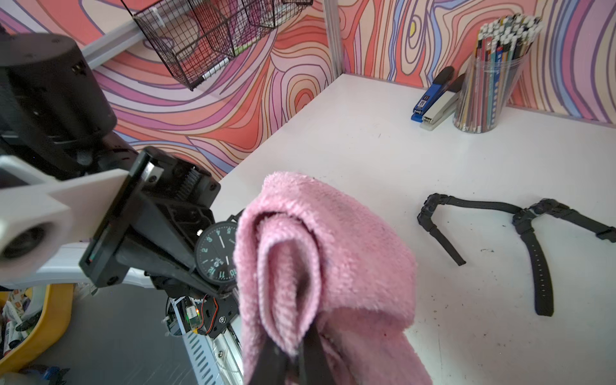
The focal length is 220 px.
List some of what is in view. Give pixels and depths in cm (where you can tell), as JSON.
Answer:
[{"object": "folded pink cloth", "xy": [332, 249]}, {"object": "dark dial", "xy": [217, 259], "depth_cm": 14.8}]

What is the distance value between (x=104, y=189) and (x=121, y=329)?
0.513 m

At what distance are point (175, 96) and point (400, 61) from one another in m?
0.663

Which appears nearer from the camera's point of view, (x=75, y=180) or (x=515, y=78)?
(x=75, y=180)

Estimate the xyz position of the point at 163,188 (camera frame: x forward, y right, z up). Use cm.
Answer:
(17.9, -11.1, 0.3)

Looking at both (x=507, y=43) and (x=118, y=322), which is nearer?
(x=507, y=43)

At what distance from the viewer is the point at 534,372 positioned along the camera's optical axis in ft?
0.890

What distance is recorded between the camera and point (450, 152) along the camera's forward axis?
490 mm

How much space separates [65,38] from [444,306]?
520mm

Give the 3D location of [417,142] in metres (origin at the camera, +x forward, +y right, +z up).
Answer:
(0.533, 0.298, 0.116)

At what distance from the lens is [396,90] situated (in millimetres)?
678

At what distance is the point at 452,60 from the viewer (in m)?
0.565

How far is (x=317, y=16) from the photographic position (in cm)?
70.7

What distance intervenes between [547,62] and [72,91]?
770 mm

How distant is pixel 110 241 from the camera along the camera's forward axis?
153 mm

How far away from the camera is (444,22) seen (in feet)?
1.746

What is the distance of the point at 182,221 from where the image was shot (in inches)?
6.62

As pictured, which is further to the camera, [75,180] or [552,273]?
[552,273]
